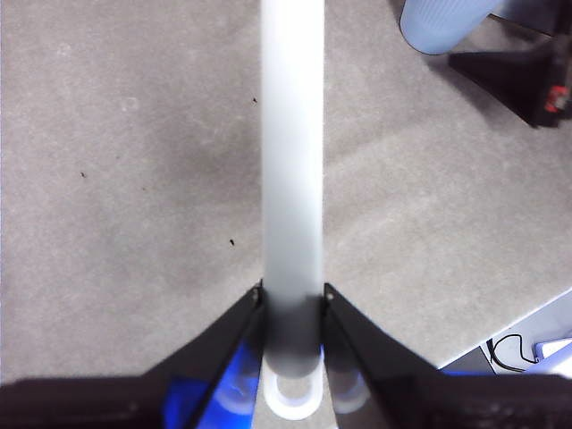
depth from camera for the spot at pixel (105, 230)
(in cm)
29.8 cm

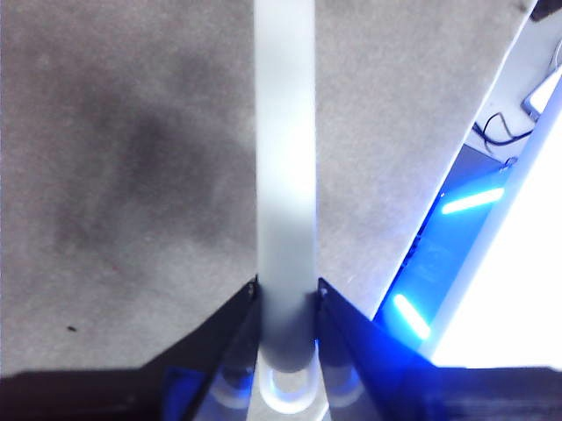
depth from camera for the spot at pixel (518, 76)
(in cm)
114.9 cm

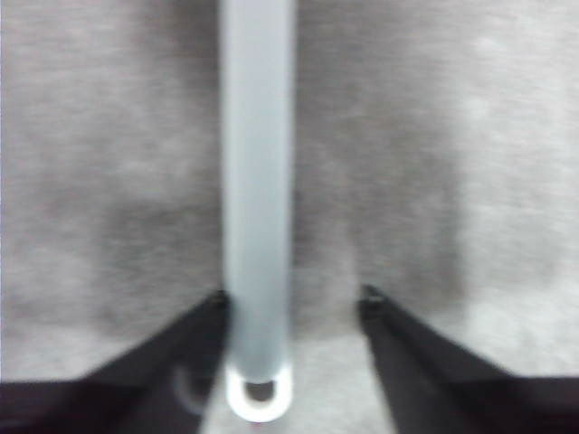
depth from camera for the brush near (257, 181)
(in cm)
11.3 cm

